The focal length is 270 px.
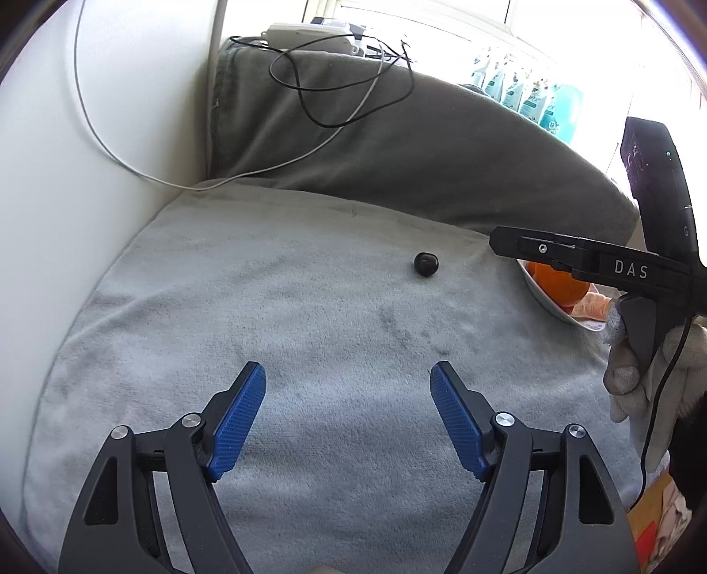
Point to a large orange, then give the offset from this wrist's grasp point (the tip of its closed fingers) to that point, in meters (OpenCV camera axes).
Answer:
[561,285], offset (0.220, -0.044, 0.088)

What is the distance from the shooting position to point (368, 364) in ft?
0.605

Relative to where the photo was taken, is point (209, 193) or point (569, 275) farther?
point (209, 193)

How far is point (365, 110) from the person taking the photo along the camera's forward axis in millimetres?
287

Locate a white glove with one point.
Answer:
(640, 379)

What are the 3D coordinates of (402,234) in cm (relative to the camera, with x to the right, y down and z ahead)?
(6.2, -6.9, 30.5)

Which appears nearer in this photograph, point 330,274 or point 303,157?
point 330,274

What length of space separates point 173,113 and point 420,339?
36.2cm

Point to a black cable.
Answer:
(336, 95)

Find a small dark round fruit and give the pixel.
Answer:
[426, 264]

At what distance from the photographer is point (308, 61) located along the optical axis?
24.1 cm

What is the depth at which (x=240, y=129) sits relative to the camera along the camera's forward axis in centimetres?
29.8

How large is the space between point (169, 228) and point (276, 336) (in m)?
0.181

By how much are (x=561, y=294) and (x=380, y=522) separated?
265 millimetres

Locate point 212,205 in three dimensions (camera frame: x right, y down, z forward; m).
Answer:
(-0.160, -0.104, 0.279)

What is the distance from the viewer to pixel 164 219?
24.4cm

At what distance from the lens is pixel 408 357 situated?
0.194 meters

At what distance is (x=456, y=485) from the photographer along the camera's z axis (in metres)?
0.124

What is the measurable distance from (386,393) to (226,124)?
0.368 m

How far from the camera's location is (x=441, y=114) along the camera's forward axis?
0.919 ft

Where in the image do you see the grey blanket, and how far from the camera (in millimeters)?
[309, 335], 190 millimeters

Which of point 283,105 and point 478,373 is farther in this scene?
point 283,105

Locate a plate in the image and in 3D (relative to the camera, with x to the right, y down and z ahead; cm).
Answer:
(541, 293), at (21.4, 0.0, 24.7)
